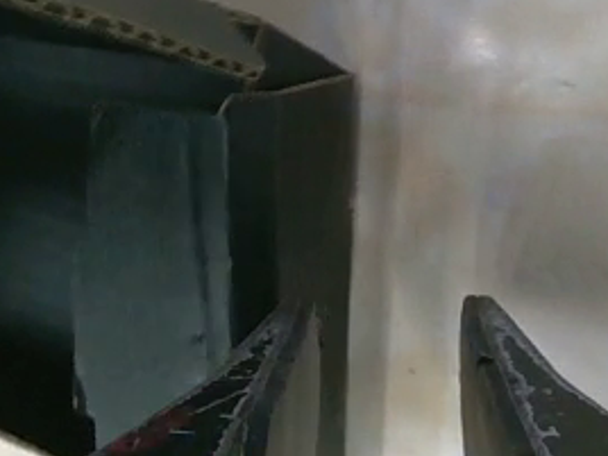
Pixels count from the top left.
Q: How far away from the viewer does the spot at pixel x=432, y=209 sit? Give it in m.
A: Around 0.160 metres.
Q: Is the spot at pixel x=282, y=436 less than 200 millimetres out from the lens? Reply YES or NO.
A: YES.
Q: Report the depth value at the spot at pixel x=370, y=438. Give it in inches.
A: Maybe 7.0 inches.
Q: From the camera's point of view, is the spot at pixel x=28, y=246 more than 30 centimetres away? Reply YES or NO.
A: NO.
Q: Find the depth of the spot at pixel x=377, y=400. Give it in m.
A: The depth is 0.175 metres.
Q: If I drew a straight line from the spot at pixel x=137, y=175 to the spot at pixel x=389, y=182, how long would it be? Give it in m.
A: The distance is about 0.043 metres.
